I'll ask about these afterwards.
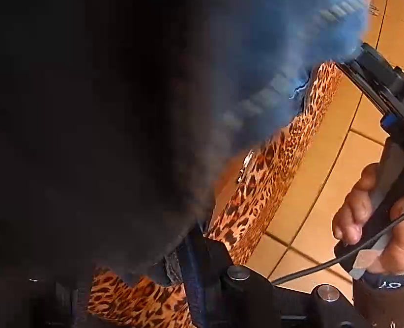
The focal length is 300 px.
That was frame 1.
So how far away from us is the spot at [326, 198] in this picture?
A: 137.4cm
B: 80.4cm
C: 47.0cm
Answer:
B
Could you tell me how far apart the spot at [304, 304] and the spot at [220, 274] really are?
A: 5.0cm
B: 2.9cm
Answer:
B
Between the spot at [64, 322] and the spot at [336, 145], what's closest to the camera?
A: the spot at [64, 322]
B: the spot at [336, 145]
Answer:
A
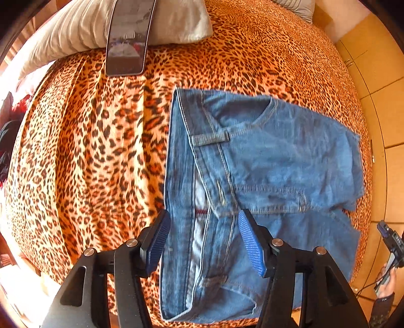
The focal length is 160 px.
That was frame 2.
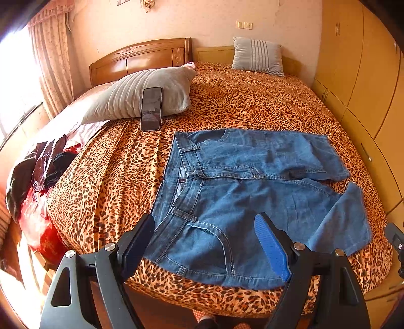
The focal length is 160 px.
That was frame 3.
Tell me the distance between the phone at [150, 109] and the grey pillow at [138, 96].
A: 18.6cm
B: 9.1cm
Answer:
B
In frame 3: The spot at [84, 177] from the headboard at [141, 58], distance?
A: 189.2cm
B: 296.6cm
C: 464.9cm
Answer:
A
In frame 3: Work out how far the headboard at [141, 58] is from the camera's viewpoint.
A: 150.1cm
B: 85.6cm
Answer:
A
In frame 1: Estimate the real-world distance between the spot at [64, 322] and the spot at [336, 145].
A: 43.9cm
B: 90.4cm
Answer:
B
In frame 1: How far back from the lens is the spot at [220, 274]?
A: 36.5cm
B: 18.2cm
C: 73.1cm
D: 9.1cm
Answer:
D
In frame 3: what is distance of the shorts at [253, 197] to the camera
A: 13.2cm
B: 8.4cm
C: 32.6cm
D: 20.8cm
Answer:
C
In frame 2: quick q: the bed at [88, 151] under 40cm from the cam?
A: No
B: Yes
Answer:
B
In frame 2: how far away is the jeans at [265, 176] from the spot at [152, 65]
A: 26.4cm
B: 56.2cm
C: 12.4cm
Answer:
A
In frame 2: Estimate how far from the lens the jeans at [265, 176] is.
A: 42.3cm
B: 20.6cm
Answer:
B
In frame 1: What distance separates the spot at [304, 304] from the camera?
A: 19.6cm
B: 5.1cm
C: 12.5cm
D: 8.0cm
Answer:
D
